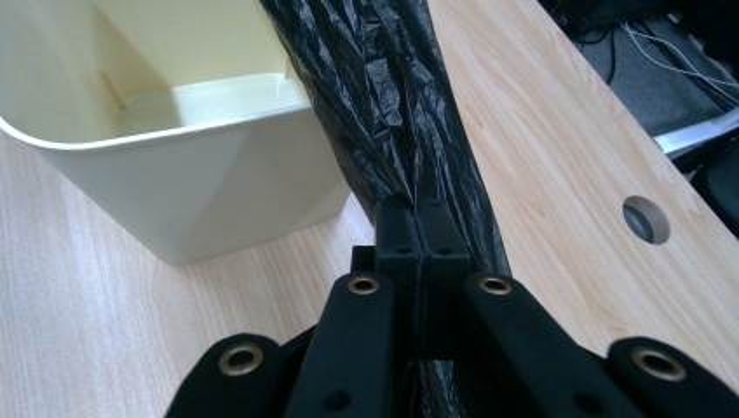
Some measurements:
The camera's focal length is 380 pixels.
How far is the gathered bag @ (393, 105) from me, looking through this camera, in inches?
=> 5.1
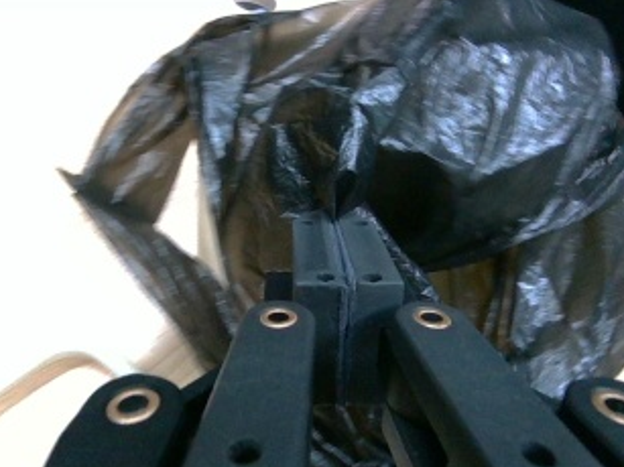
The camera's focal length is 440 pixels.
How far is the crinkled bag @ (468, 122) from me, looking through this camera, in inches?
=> 5.1
